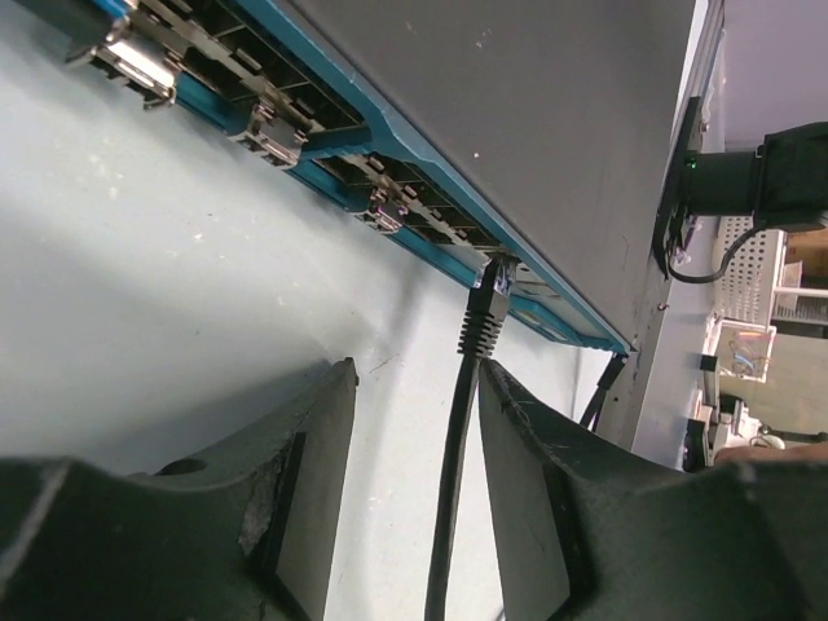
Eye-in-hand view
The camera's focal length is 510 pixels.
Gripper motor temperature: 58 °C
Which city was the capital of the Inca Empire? Cusco.
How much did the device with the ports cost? I can't tell that from a photo.
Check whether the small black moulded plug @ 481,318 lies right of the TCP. yes
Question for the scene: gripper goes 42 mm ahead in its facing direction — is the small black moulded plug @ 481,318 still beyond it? no
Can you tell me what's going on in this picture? Two dark gripper fingers are on either side of a black cable that is plugged into a flat grey device with a blue front edge and a row of ports.
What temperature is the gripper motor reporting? The gripper motor is reporting 58 °C.
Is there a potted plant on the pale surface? No, there isn't.
